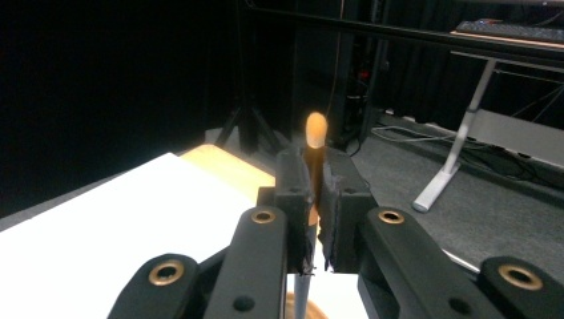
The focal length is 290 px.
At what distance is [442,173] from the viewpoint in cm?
148.9

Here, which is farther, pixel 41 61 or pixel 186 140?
pixel 186 140

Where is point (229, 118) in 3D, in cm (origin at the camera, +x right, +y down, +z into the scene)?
(-28.1, -21.8, 156.5)

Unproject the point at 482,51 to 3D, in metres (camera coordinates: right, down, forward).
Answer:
(0.543, -0.293, 0.777)

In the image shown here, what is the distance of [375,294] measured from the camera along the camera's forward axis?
0.068 m

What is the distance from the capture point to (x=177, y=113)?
1285 millimetres

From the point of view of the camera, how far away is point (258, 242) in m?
0.061

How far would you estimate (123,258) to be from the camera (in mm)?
395

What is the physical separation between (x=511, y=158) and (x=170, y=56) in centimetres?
190.8

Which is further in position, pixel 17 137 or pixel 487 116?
pixel 487 116

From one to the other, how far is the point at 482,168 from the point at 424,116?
1.680ft

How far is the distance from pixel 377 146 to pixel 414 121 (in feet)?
1.553

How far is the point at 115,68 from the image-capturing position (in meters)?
0.974

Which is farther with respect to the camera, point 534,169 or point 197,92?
point 534,169

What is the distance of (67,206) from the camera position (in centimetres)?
47.5

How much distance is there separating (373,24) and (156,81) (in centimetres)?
82.1

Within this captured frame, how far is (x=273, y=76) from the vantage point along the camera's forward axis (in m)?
1.430
